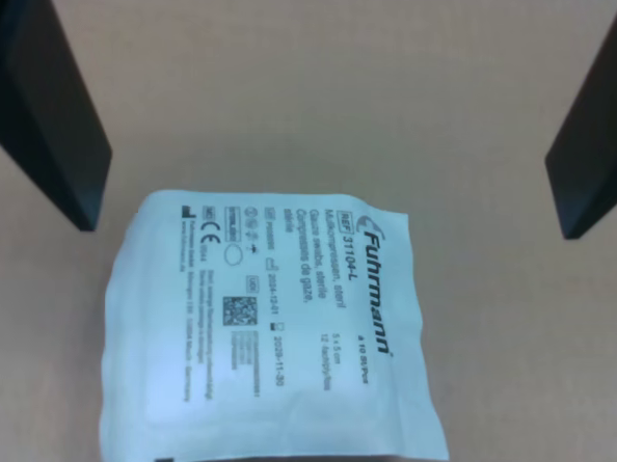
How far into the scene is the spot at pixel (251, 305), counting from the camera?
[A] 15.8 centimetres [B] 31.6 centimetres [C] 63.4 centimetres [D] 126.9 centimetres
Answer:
[A] 15.8 centimetres
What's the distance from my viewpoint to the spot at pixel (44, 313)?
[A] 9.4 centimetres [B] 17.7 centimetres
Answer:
[B] 17.7 centimetres
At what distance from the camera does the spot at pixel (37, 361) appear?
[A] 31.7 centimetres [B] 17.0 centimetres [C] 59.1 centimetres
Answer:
[B] 17.0 centimetres
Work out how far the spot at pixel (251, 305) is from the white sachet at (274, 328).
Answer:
0.8 centimetres
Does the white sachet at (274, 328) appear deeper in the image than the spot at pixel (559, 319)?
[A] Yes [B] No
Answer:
[B] No
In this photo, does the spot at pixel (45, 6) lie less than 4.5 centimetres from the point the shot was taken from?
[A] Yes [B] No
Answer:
[B] No
